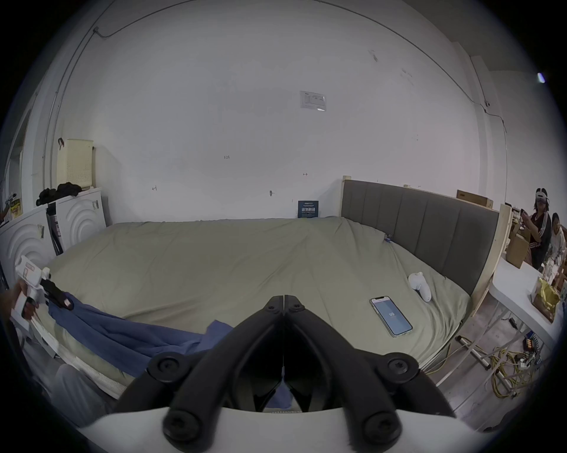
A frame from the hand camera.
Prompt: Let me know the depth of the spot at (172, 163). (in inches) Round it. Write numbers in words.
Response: forty-two inches

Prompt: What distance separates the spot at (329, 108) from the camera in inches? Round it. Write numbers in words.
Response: forty-five inches

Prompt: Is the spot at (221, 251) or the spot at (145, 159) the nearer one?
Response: the spot at (221, 251)

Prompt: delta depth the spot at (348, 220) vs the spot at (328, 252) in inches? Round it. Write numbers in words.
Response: seventeen inches

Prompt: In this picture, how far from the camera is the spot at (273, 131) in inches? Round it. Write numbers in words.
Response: forty-five inches

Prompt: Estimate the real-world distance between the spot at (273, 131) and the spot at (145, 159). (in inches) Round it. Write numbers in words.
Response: forty-three inches

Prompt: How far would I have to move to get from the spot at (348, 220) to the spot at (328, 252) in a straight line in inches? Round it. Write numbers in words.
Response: twenty-one inches

